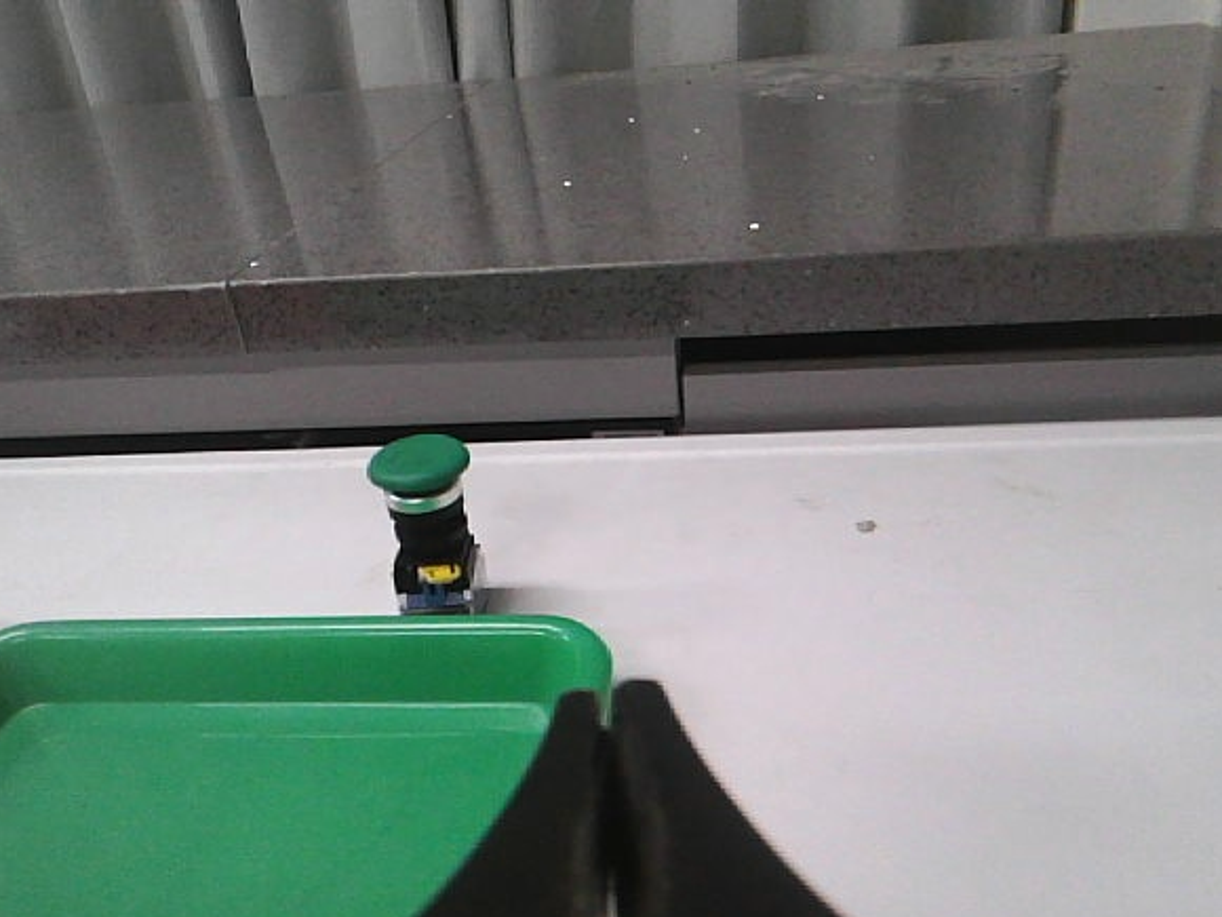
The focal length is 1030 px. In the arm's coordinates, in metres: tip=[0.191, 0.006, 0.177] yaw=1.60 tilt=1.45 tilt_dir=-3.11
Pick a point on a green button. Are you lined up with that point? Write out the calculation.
Green button: pixel (418, 464)
Spot straight below the gripper: below the picture
Error right in the picture ≈ -0.078 m
Error up in the picture ≈ 0.258 m
Picture right, in the arm's axes = (cos(yaw), sin(yaw)) = (cos(1.60), sin(1.60)) = (-0.029, 1.000)
Picture up, in the arm's axes = (-sin(yaw), cos(yaw)) = (-1.000, -0.029)
Move = error right × picture right + error up × picture up = -0.078 × (-0.029, 1.000) + 0.258 × (-1.000, -0.029) = (-0.256, -0.085) m
New position = tip + move = (0.191, 0.006) + (-0.256, -0.085) = (-0.065, -0.079) m
Length of the move = √((-0.256)² + (-0.085)²) = 0.270 m
Lined up (within 0.02 m)? 0.270 ≥ 0.02, so no
